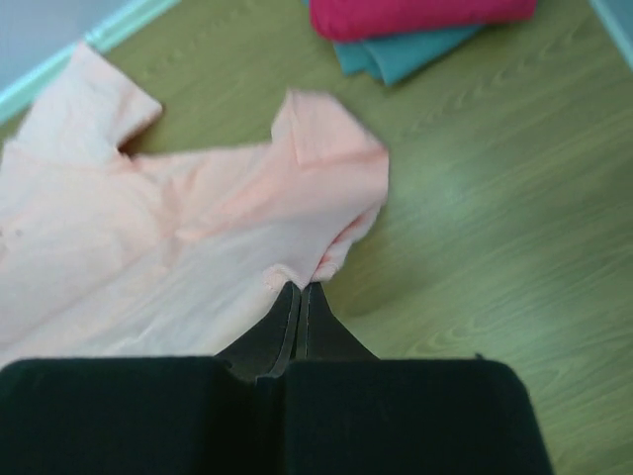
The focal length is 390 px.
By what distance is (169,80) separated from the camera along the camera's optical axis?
0.488 m

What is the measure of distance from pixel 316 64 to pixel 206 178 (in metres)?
0.184

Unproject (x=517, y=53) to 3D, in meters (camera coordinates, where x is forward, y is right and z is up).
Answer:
(0.402, 0.208, 0.194)

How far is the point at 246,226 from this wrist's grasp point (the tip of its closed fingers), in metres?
0.289

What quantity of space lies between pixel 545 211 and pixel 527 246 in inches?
1.58

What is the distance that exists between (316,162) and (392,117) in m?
0.099

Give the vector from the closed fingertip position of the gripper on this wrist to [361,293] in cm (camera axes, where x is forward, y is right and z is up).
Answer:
(28.1, 5.3, -4.0)

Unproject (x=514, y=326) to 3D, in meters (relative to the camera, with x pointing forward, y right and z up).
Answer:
(0.395, 0.201, -0.089)

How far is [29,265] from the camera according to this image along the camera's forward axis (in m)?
0.492

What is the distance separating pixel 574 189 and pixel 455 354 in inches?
8.14

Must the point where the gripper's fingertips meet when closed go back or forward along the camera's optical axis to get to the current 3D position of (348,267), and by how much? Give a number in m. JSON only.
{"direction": "forward", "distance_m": 0.284}

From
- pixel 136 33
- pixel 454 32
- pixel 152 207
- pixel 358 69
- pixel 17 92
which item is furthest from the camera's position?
pixel 17 92

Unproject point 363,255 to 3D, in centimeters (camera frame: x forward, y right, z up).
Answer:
(43.1, 4.9, -1.8)

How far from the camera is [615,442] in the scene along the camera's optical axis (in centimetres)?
37.3

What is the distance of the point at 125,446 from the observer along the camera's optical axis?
0.098ft

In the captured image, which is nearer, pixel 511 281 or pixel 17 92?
pixel 511 281

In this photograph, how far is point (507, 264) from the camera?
39.9 cm

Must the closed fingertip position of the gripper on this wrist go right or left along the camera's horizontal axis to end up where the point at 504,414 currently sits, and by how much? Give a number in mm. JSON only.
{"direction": "right", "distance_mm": 21}

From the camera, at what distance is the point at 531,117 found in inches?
15.66

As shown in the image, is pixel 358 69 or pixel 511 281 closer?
pixel 511 281

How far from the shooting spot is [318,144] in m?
0.412

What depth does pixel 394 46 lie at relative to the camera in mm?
393

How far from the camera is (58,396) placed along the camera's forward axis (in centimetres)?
3.2

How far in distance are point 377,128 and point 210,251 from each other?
0.228 metres

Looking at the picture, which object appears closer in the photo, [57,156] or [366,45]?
[366,45]

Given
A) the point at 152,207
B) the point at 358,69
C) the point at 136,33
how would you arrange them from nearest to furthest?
1. the point at 358,69
2. the point at 152,207
3. the point at 136,33

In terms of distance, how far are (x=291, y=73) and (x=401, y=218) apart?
0.698ft
